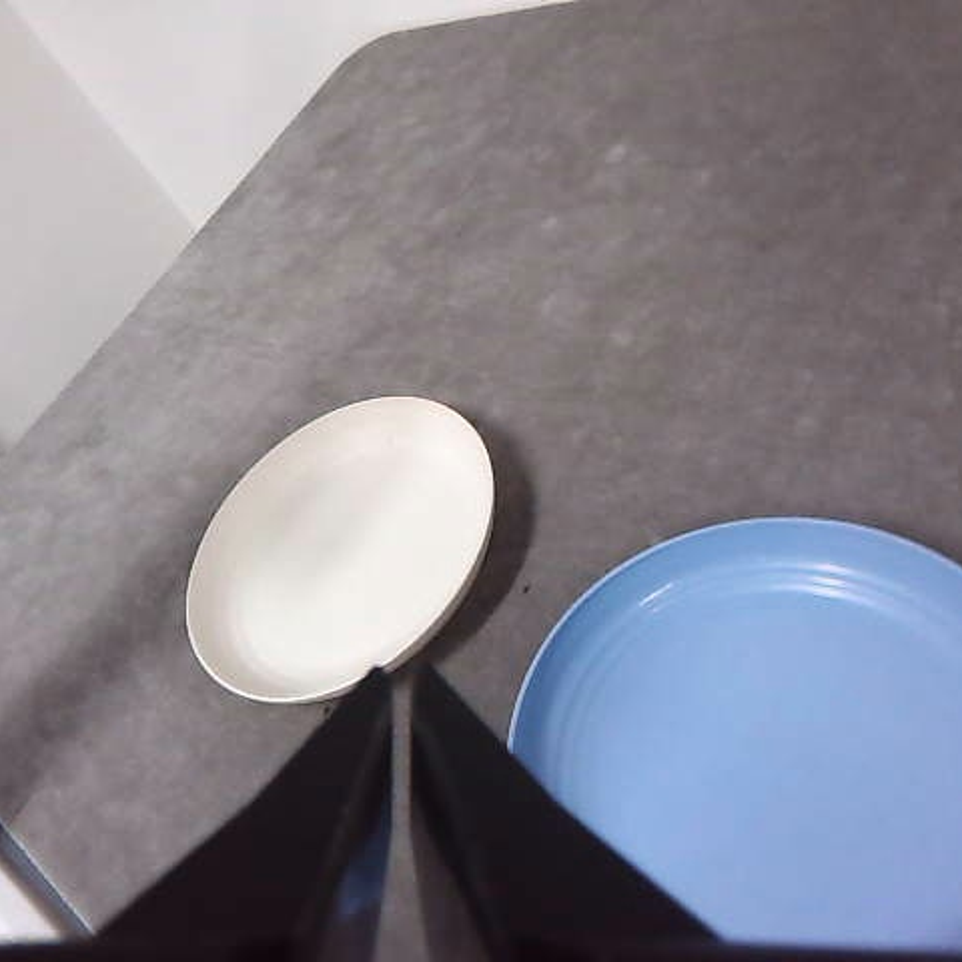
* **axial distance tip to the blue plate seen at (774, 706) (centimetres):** 20
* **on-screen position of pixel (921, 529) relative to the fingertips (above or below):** above
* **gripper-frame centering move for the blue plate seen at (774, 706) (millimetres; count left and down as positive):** [-148, 141]
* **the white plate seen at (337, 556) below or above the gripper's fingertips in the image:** above
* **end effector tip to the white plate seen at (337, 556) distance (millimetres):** 402
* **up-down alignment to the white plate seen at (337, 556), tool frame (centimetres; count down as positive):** 16
